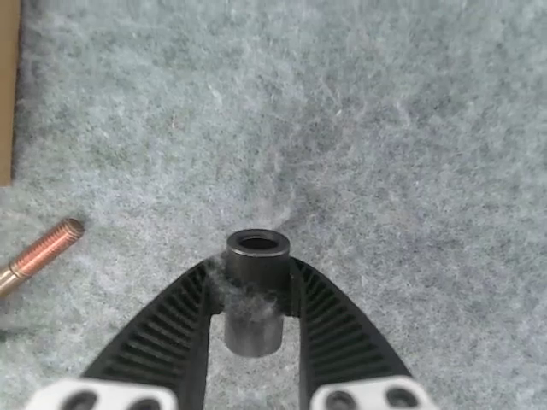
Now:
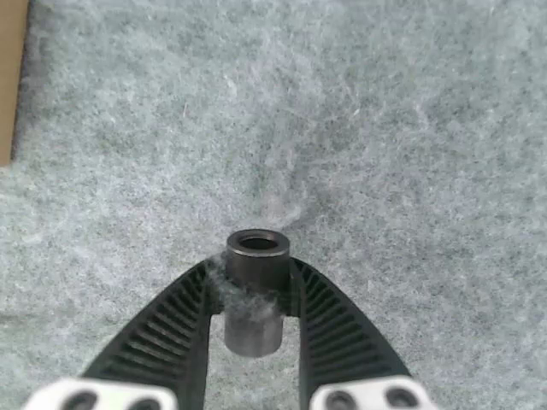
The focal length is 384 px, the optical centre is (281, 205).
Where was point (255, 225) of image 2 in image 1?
[249, 227]
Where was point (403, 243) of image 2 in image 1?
[394, 237]
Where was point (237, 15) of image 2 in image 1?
[217, 28]
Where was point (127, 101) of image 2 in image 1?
[118, 116]
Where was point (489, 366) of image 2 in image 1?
[487, 353]
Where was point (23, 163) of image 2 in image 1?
[23, 181]
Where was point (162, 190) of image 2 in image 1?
[157, 199]
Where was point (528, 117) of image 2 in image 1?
[508, 107]
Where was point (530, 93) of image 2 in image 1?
[508, 84]
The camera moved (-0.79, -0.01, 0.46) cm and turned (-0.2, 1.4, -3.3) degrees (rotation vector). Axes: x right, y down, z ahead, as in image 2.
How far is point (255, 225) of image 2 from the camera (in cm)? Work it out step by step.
Same point in image 1: (249, 227)
Lens distortion: small
Corrected for the turn = (249, 227) rotated by (0.2, -1.4, 3.3) degrees = (238, 224)
Disparity in x = 238 - 255 = -17 px
Pixels from centre = 238 - 281 = -43 px
Depth = (focal length * move right - pixels from centre * move ahead) / disparity = (384 * (-0.79) - (-43) * 0.46) / (-17) = (-303.36 - (-19.78)) / (-17) = -283.58 / (-17) = 16.7 cm
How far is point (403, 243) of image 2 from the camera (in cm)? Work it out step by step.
Same point in image 1: (394, 237)
Lens distortion: small
Corrected for the turn = (394, 237) rotated by (0.2, -1.4, 3.3) degrees = (382, 242)
Disparity in x = 382 - 403 = -21 px
Pixels from centre = 382 - 281 = 101 px
Depth = (focal length * move right - pixels from centre * move ahead) / disparity = (384 * (-0.79) - 101 * 0.46) / (-21) = (-303.36 - 46.46) / (-21) = -349.82 / (-21) = 16.7 cm
